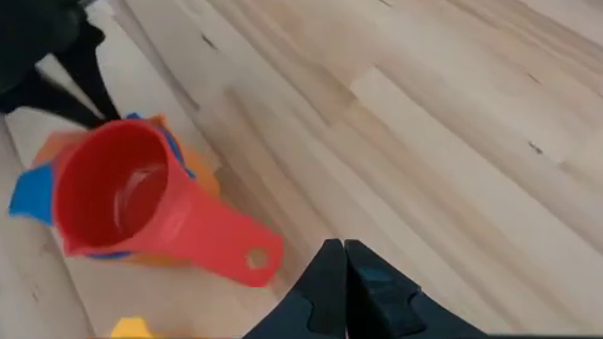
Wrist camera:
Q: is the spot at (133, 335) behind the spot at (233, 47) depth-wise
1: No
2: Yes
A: 1
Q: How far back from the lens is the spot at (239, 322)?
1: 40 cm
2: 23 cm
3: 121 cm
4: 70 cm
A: 2
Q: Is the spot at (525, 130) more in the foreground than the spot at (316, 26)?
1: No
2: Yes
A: 2
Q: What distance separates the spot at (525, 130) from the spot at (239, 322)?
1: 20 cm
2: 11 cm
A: 1
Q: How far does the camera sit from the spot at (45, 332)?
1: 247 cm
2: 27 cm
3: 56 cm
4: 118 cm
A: 2
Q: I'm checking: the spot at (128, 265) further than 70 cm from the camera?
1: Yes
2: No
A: 2
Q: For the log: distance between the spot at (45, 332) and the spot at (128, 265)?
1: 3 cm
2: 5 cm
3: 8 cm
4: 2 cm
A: 3
